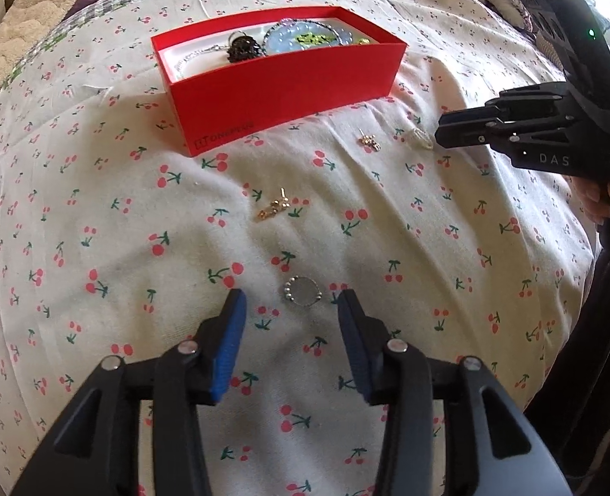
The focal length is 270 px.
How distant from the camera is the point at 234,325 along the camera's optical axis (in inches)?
3.76

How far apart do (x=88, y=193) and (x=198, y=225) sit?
0.086m

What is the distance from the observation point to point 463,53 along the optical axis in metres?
0.274

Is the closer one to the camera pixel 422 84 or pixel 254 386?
pixel 254 386

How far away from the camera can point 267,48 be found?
5.96 inches

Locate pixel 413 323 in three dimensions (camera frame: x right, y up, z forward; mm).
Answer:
(58, -40, 129)

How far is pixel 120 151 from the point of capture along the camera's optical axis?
13.6cm

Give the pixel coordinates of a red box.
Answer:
[285,76]

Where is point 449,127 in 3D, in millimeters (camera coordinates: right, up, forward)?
(106, 85, 156)

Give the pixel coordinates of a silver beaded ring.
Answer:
(302, 292)

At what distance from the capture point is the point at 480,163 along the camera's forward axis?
0.165 metres

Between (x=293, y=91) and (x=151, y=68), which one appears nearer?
(x=293, y=91)

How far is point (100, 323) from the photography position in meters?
0.106

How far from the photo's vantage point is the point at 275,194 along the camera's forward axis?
0.488 feet

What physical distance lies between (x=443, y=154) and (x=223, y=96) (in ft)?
0.544

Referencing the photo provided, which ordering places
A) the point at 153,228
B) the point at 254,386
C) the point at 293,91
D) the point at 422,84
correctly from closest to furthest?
1. the point at 254,386
2. the point at 153,228
3. the point at 293,91
4. the point at 422,84

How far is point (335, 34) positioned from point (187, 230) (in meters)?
0.175

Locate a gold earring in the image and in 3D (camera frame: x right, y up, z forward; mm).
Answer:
(274, 207), at (-17, 22, 146)

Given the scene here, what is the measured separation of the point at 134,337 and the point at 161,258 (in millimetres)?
44

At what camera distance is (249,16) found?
0.149 meters
